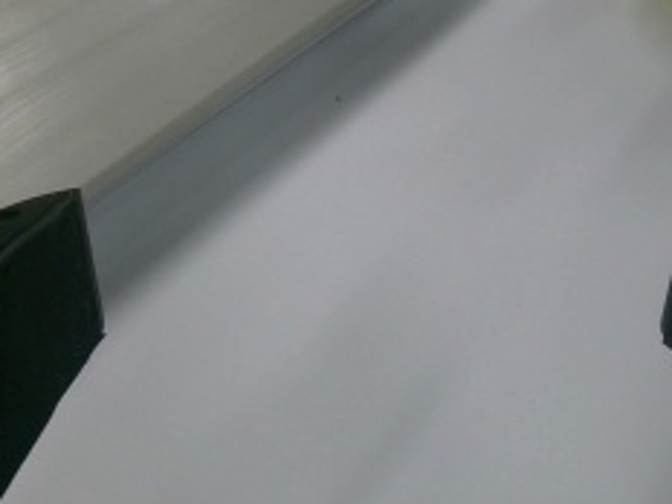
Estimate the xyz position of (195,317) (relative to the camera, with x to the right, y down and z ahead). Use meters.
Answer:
(-0.050, 0.023, 0.225)

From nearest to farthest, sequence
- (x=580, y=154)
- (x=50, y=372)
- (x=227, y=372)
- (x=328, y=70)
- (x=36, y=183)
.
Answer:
(x=50, y=372)
(x=227, y=372)
(x=36, y=183)
(x=580, y=154)
(x=328, y=70)

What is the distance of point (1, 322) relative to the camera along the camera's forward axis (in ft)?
0.247

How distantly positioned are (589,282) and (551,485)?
3.13 inches

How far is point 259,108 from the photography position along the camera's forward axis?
287mm

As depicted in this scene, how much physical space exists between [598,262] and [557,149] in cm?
6.1

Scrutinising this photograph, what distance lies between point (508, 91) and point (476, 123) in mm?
29

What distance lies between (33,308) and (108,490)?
0.130m

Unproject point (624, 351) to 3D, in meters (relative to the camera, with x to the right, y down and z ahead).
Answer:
(0.101, 0.035, 0.220)

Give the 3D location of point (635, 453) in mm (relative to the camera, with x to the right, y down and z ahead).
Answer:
(95, 64, 199)

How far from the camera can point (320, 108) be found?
28.8 centimetres

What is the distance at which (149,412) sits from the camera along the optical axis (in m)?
0.205

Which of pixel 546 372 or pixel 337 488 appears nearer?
pixel 337 488

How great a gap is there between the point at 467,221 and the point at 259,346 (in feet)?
0.319

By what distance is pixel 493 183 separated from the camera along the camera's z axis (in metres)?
0.264

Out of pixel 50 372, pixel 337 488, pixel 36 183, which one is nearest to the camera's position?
pixel 50 372

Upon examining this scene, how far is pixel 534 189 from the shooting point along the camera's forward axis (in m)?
0.262

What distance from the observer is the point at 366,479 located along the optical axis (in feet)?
0.635

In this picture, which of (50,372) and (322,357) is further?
(322,357)

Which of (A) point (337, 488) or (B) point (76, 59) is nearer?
(A) point (337, 488)

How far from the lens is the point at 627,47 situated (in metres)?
0.319

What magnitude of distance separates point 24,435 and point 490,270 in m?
0.187

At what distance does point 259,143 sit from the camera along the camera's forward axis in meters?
0.275
